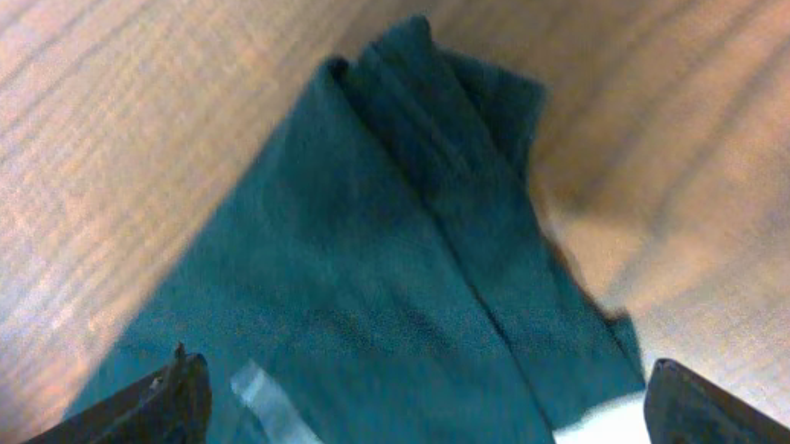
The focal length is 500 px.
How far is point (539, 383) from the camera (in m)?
0.16
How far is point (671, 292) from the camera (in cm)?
14.9
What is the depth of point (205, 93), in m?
0.19
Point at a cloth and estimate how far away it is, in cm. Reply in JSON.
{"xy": [388, 279], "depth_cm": 16.0}
